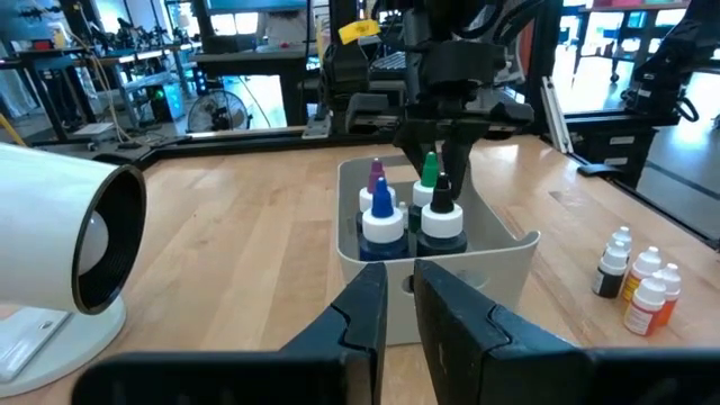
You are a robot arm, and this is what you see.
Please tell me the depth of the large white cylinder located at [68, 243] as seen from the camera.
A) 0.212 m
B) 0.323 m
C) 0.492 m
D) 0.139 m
A)
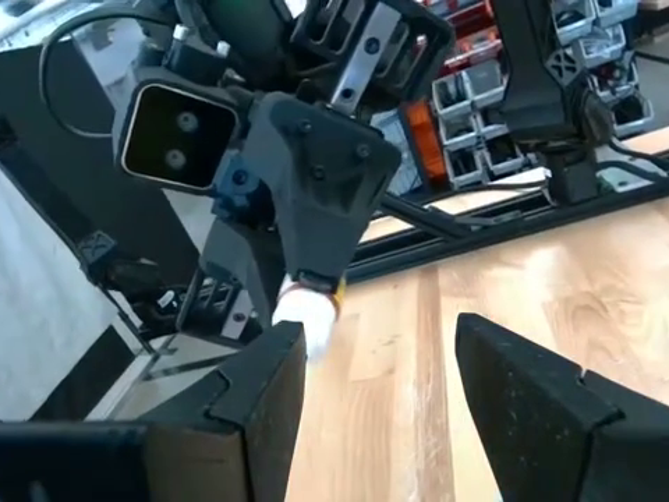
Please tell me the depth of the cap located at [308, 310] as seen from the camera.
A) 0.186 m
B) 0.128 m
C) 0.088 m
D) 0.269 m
B)
